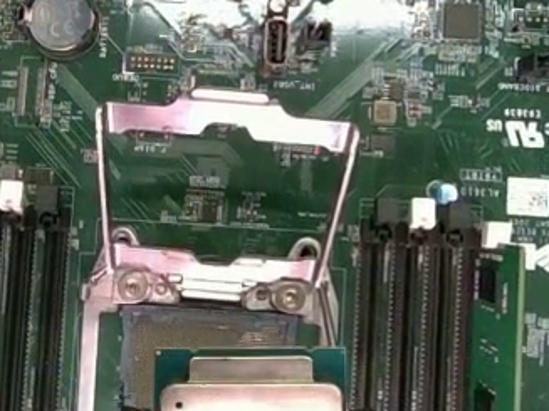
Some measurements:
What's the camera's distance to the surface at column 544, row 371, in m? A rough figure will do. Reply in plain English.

From the viewpoint of this photo, the surface at column 544, row 371 is 0.21m away.

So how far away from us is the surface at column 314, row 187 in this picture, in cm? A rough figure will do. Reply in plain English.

Looking through the camera, the surface at column 314, row 187 is about 20cm away.

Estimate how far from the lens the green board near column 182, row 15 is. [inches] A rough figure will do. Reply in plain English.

The green board near column 182, row 15 sits 8in from the camera.

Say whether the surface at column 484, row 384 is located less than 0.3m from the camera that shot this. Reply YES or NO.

YES

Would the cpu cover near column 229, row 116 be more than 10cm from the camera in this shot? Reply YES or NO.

YES

